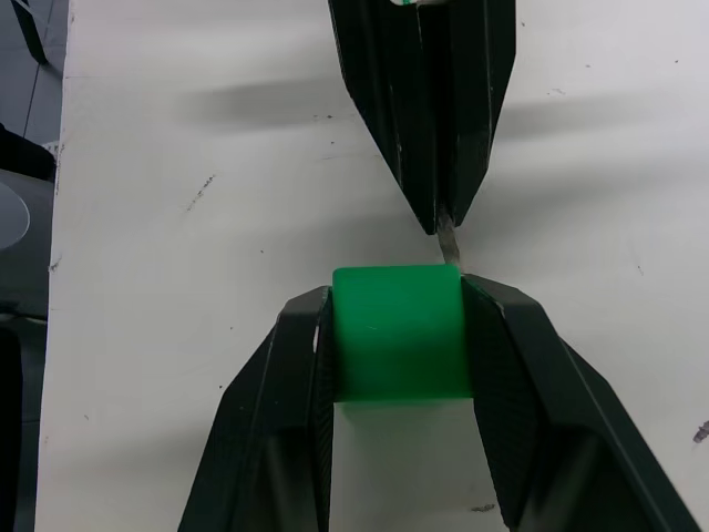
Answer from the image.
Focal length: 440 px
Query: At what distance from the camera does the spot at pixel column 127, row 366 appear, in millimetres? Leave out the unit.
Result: 113
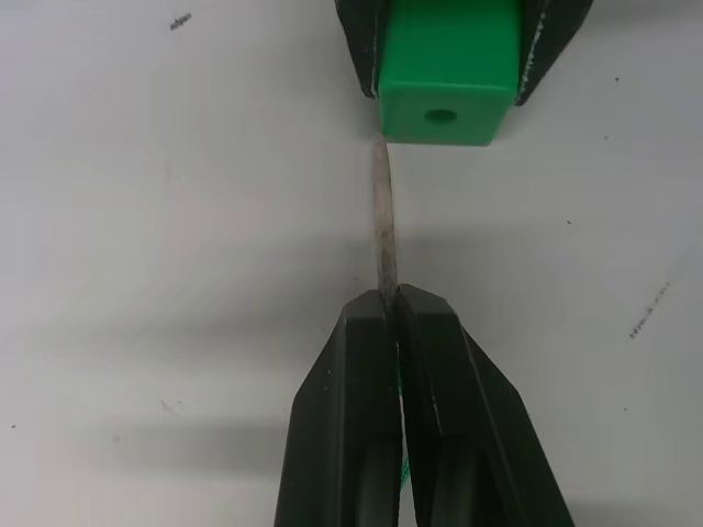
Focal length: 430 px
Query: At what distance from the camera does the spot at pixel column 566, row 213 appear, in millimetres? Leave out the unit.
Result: 106
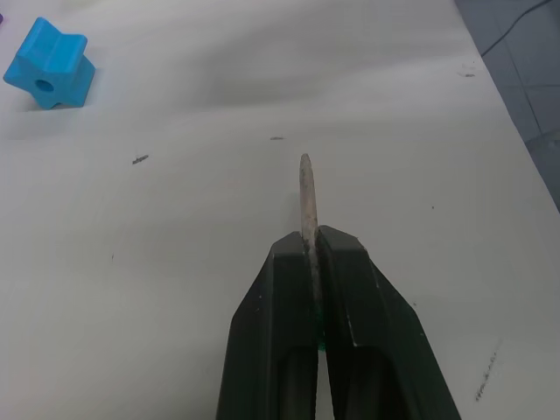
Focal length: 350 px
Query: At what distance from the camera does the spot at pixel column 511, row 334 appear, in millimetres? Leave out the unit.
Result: 105
